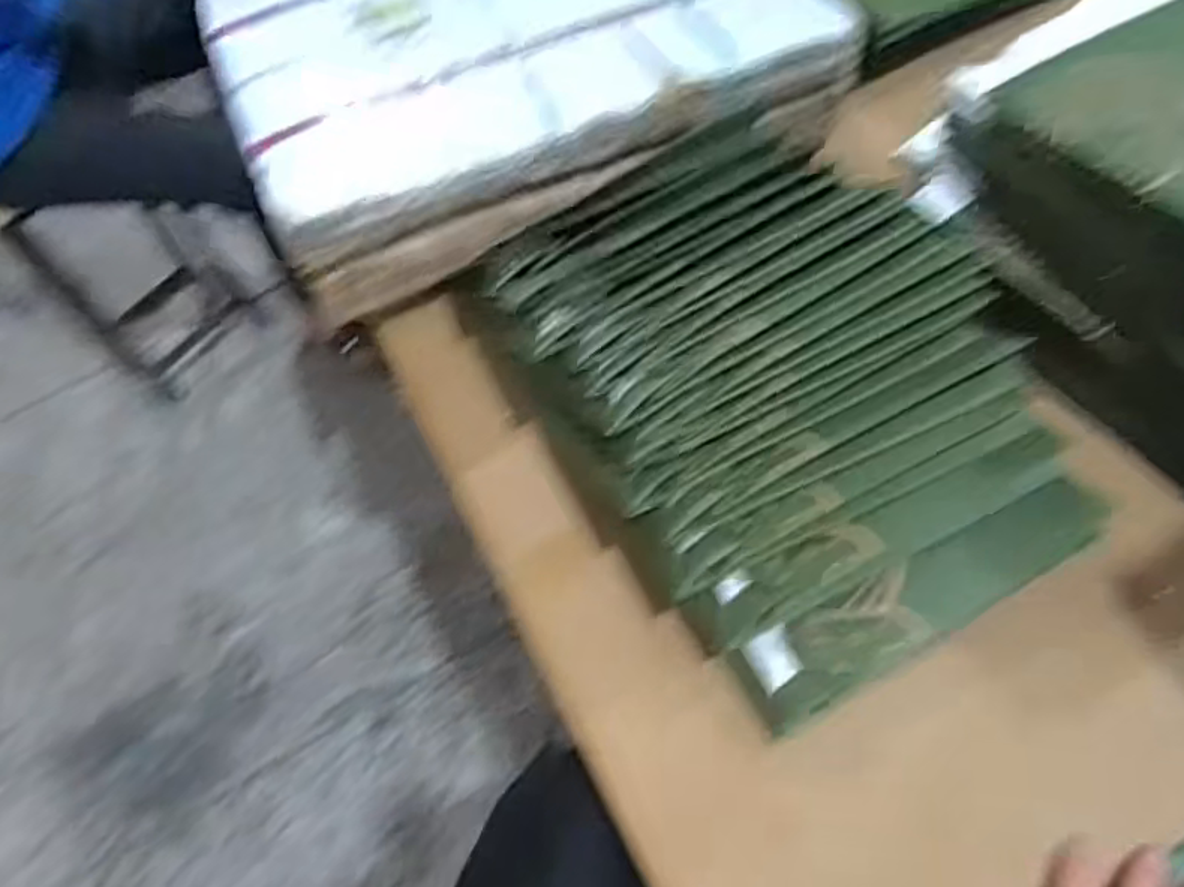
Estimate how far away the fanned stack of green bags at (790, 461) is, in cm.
59.1
